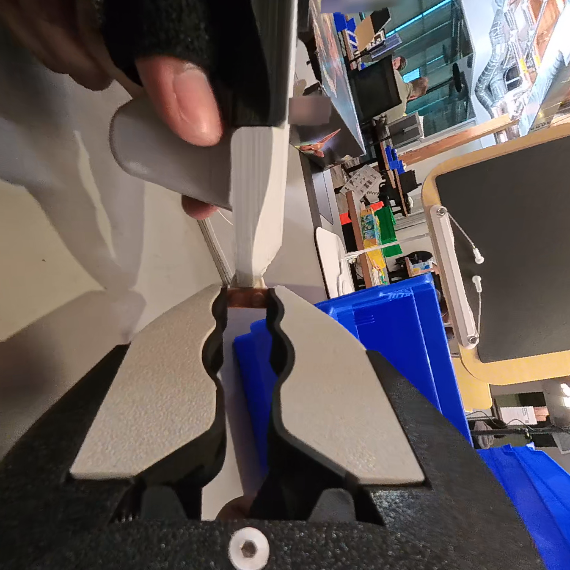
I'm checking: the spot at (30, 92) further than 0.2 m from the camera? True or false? false
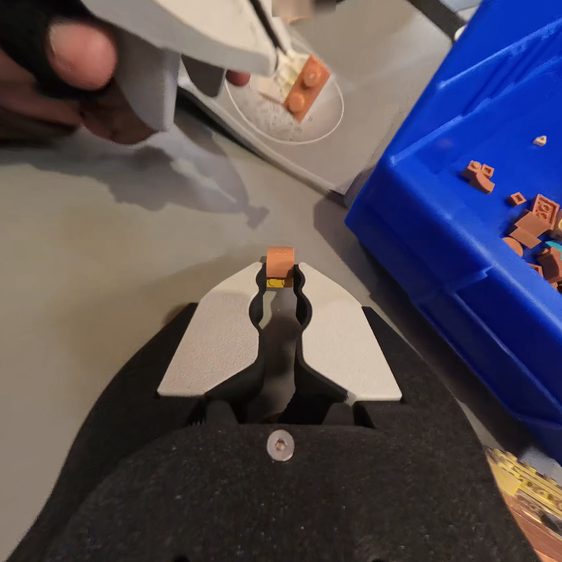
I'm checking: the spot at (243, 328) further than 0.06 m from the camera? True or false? true
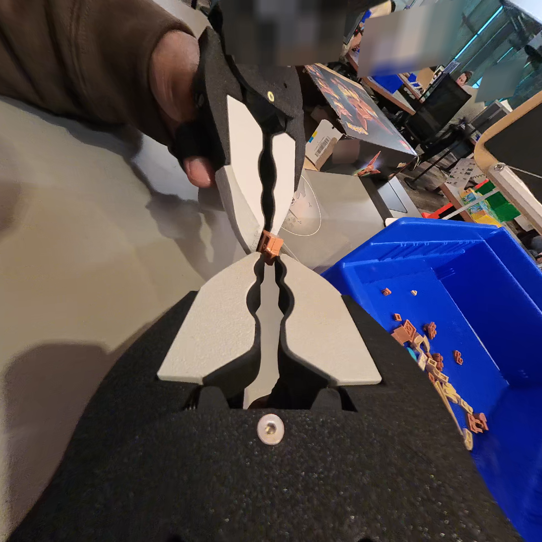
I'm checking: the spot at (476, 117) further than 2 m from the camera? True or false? true
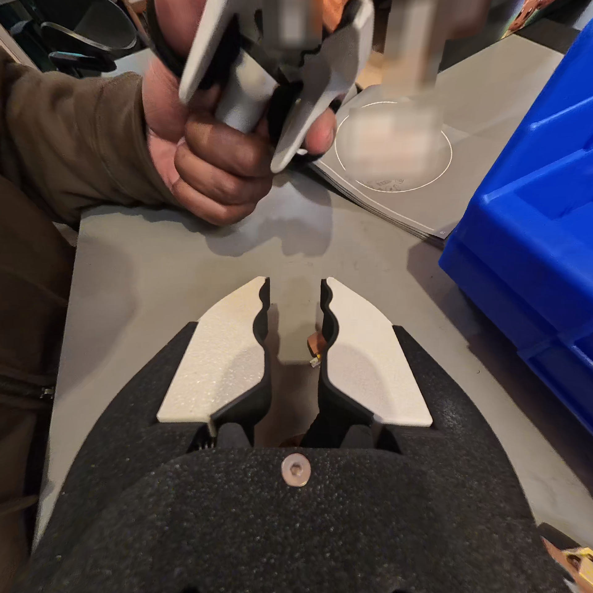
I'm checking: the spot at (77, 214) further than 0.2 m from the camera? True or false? true
